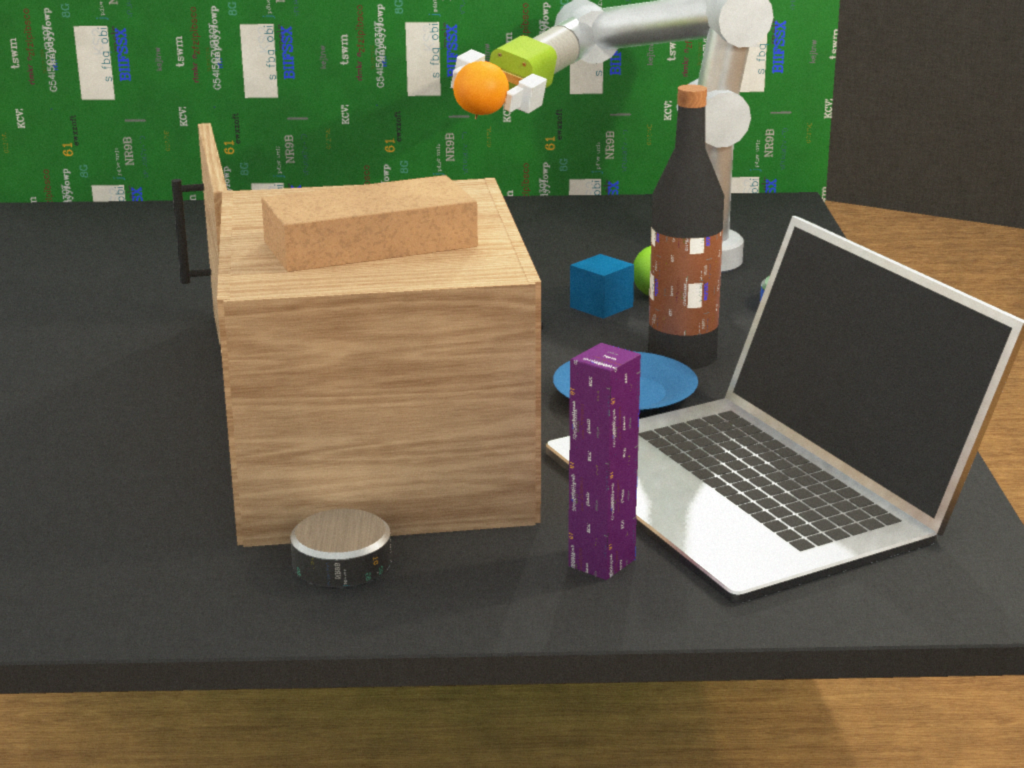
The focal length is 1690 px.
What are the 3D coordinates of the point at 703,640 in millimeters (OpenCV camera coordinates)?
(152, 204, 1342)

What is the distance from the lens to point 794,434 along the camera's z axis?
5.391 ft

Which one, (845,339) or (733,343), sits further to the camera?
(733,343)

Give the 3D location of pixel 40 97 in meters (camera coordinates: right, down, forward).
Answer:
(-0.650, -0.395, 2.324)

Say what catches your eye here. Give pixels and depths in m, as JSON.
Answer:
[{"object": "laptop", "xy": [826, 423], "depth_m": 1.608}, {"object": "box", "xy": [369, 222], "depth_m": 1.461}]

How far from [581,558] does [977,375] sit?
0.379 metres

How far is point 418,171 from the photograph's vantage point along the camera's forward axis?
238.0cm

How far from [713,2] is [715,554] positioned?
2.679ft

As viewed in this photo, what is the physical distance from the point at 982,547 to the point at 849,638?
203mm

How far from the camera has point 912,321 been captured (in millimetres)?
1536

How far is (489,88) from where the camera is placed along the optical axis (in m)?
1.941

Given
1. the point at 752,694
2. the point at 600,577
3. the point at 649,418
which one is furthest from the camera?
the point at 752,694

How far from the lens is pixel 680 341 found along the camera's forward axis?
71.65 inches

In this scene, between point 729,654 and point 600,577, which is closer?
point 729,654

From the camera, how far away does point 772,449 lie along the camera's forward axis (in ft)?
5.332

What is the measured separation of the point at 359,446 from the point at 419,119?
3.227 feet

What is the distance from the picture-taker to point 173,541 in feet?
4.901

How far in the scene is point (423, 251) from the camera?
1.490m
